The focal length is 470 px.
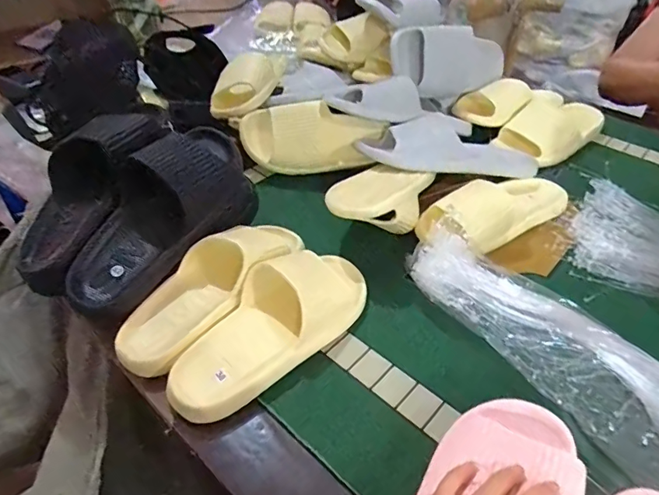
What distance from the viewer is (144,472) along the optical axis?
734 mm

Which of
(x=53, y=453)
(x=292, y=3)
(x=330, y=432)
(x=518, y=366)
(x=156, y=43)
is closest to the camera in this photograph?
(x=330, y=432)

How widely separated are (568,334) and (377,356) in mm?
201

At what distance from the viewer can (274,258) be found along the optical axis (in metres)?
0.52

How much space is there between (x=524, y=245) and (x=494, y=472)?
37.4 centimetres

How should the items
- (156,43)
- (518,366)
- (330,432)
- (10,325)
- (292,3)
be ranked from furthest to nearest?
(292,3) > (156,43) > (10,325) > (518,366) > (330,432)

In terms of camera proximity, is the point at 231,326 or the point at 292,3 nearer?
the point at 231,326

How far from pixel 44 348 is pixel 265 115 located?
48.9cm

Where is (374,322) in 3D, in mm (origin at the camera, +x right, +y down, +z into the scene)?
(51, 86, 540)

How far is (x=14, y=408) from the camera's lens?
0.70 meters

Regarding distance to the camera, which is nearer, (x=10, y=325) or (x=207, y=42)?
(x=10, y=325)

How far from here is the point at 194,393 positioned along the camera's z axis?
442 millimetres

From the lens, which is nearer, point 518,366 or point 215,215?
point 518,366

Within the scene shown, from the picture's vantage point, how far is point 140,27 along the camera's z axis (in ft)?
4.04

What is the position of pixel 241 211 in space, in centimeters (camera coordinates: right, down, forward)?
(-12.5, -5.1, 67.1)

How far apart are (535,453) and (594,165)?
0.60 m

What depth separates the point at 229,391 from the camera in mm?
446

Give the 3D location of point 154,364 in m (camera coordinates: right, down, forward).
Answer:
(-0.172, 0.115, 0.462)

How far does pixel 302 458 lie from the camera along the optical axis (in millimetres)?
417

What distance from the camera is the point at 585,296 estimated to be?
57.2 cm

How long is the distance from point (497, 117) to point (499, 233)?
314mm

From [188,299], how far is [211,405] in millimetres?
134

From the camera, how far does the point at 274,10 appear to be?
4.386 feet
